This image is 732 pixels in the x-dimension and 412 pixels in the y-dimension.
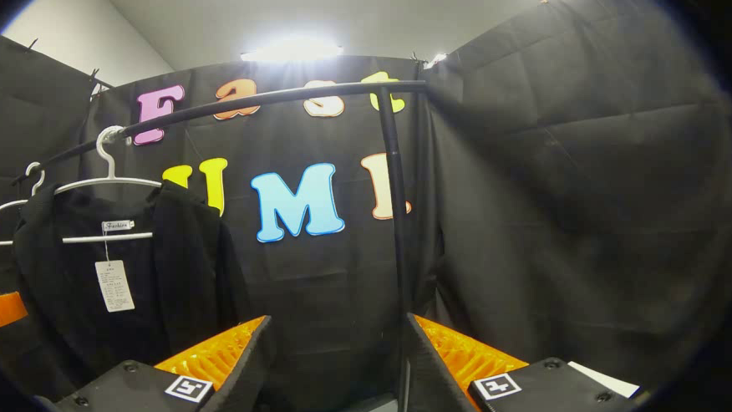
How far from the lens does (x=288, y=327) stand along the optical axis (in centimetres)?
89.5

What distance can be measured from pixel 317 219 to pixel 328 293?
1.072 feet

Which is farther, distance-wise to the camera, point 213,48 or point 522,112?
point 213,48

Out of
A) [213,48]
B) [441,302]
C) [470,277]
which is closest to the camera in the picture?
[470,277]

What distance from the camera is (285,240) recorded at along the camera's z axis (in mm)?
968

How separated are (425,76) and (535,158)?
857 millimetres

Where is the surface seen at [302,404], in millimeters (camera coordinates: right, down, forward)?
(-245, 996, 843)

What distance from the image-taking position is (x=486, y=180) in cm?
87.7

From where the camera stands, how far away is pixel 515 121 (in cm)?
74.3

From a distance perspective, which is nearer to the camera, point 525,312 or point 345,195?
point 525,312

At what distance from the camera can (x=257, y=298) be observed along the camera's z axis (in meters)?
0.89

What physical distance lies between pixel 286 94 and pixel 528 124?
74.9cm

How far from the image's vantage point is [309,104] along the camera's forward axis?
1113 mm

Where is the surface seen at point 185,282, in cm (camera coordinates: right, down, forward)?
(-27.3, 13.4, 32.7)

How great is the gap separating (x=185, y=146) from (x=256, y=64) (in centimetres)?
61.4

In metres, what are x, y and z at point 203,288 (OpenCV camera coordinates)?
(-0.250, 0.148, 0.343)

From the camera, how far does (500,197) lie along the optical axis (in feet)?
2.71

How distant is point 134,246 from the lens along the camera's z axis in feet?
0.97

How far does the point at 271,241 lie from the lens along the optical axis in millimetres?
956

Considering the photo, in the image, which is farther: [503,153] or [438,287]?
[438,287]

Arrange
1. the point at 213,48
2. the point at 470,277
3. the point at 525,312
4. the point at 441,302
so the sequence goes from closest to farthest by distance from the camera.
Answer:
the point at 525,312
the point at 470,277
the point at 441,302
the point at 213,48

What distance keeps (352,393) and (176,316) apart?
1037 mm

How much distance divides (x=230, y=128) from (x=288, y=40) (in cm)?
216.8
